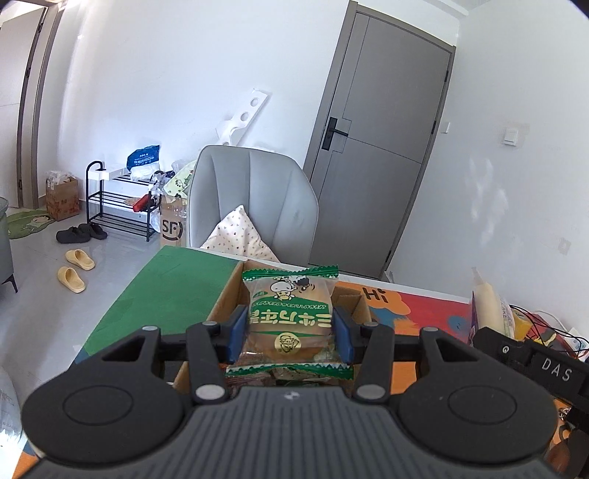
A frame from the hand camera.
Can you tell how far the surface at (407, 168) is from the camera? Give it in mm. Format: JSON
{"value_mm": 1795}
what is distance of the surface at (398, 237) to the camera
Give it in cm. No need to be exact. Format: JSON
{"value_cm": 200}
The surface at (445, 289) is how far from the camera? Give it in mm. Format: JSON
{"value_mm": 1318}
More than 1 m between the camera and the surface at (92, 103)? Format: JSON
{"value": true}
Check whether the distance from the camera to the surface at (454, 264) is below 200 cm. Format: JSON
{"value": true}
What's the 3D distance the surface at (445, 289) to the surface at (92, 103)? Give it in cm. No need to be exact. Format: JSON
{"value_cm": 279}
